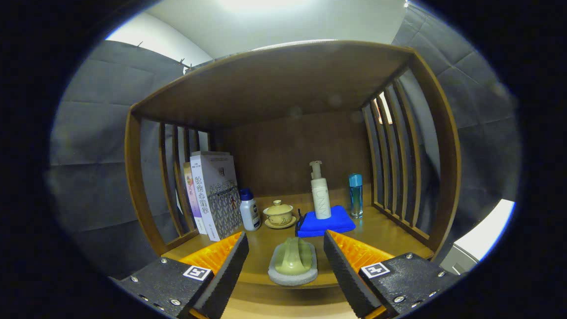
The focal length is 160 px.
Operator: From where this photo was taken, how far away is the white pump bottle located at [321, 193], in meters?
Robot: 0.400 m
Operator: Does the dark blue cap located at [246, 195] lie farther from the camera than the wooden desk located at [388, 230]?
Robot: yes
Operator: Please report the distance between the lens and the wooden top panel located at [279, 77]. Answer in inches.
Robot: 9.7 in
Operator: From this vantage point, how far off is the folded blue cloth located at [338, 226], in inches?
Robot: 12.6 in
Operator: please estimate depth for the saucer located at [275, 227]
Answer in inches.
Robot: 14.8 in
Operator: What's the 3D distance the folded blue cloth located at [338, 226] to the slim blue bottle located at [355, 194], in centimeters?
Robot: 10.8 cm
